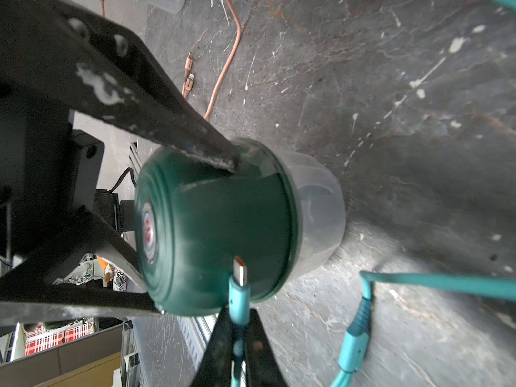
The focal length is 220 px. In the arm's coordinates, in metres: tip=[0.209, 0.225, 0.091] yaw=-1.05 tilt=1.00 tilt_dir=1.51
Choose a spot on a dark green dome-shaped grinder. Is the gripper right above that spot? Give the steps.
Dark green dome-shaped grinder: pixel (211, 215)
Spot straight below the gripper: (343, 276)
Gap right in the picture ≈ 0.003 m
Gap up in the picture ≈ 0.042 m
Picture right, in the arm's axes = (cos(yaw), sin(yaw)) = (cos(-1.05), sin(-1.05)) = (0.498, -0.867)
Picture up, in the arm's axes = (-sin(yaw), cos(yaw)) = (0.867, 0.498)
Move = gap right × picture right + gap up × picture up = 0.003 × (0.498, -0.867) + 0.042 × (0.867, 0.498) = (0.038, 0.018) m
New position = tip + move = (0.209, 0.225) + (0.038, 0.018) = (0.247, 0.243) m
Length of the move = √(0.038² + 0.018²) = 0.042 m
Lined up (within 0.02 m)? 0.042 ≥ 0.02, so no
